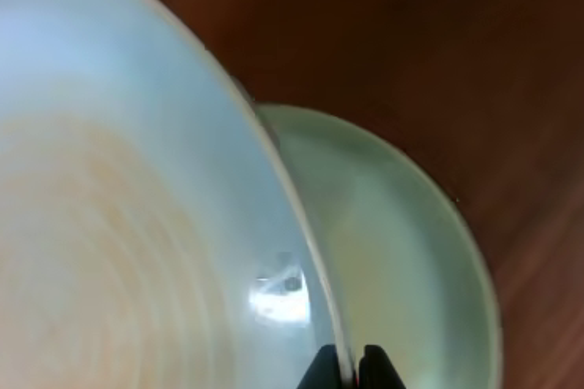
So is the top plate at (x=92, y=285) left of the fingers, or right of them? Reply in plain English.
Should be left.
From the tips of the fingers, how far forward along the approach axis is the top plate (cm)? Reply in plain English.
Roughly 2.7 centimeters.
